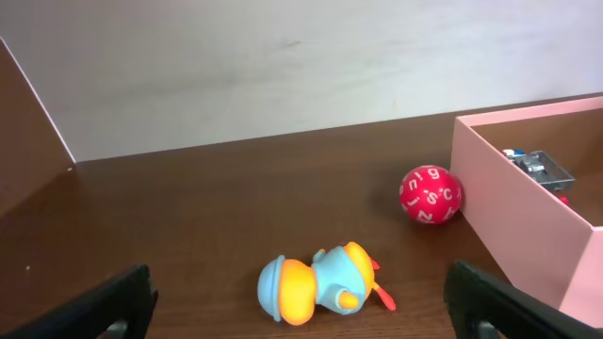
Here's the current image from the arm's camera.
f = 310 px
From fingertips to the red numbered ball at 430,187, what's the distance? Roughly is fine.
26 centimetres
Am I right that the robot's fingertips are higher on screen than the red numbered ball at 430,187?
no
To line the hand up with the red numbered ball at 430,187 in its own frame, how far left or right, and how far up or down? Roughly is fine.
13 centimetres to the right and 8 centimetres down
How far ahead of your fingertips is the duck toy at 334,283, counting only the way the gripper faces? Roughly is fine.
11 centimetres
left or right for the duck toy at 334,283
right
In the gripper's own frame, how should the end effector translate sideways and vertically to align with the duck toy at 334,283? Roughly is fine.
3 centimetres to the right and 12 centimetres down
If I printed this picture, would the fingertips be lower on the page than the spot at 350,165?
yes
